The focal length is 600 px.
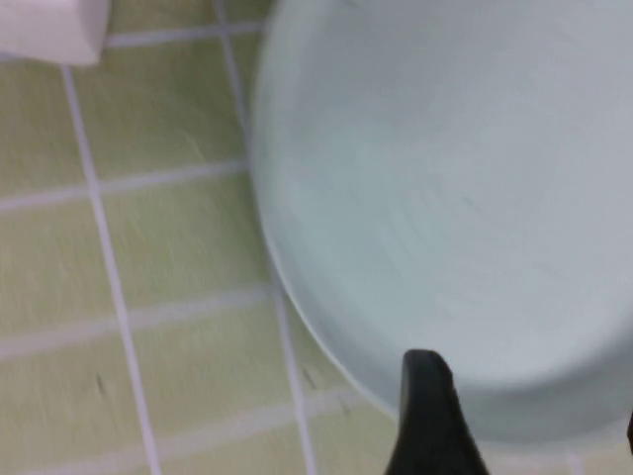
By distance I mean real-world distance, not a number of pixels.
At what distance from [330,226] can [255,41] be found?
0.215ft

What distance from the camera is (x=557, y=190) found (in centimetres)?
21.9

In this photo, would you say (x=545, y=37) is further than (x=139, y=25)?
Yes

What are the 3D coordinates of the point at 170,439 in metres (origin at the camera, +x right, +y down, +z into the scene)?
(-0.046, 0.063, 0.195)

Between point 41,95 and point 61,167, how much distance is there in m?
0.023

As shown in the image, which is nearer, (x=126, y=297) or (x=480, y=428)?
(x=126, y=297)

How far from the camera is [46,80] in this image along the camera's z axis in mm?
185

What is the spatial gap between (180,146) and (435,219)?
9.0 centimetres

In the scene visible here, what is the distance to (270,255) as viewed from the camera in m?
0.199

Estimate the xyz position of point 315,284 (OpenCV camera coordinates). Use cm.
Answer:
(0.1, 1.3, 20.2)

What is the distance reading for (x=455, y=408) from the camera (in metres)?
0.089

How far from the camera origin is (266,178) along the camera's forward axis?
0.199m

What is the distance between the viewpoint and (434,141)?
0.209 metres

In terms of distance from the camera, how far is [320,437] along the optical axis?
205 mm

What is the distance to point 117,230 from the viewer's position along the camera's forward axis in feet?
0.624

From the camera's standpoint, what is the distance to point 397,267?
208mm

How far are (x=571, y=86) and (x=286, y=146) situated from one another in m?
0.107

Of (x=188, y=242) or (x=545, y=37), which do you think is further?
(x=545, y=37)

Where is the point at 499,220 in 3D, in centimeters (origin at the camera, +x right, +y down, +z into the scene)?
(6.7, -0.9, 21.5)

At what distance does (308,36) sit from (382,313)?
97mm

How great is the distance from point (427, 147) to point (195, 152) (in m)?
0.080
